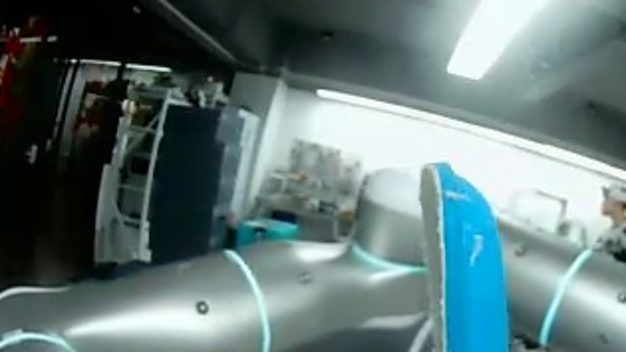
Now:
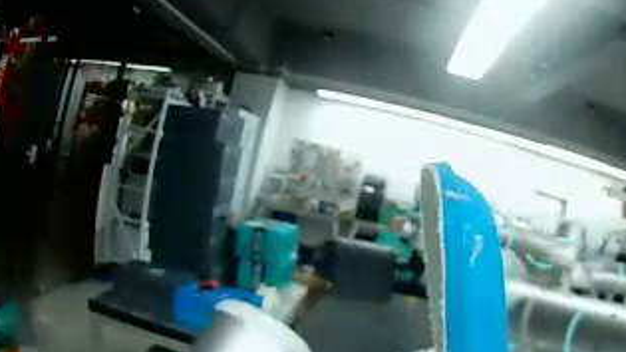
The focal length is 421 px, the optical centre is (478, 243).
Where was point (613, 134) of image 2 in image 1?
[613, 134]
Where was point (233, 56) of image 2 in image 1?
[233, 56]
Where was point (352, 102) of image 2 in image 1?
[352, 102]
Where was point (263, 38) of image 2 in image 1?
[263, 38]
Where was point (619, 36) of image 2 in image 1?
[619, 36]
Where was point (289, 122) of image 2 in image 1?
[289, 122]
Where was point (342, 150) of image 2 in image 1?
[342, 150]
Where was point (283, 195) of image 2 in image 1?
[283, 195]
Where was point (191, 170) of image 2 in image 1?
[191, 169]
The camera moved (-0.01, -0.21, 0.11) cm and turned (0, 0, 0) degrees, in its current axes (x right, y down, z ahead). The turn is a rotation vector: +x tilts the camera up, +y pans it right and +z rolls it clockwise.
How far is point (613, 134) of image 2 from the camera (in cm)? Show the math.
Same point in image 1: (613, 134)
Lens distortion: too large to triangulate
Estimated depth ≈ 505.4 cm
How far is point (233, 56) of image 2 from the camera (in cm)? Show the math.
Same point in image 1: (233, 56)
Lens distortion: too large to triangulate
Estimated depth ≈ 402.3 cm
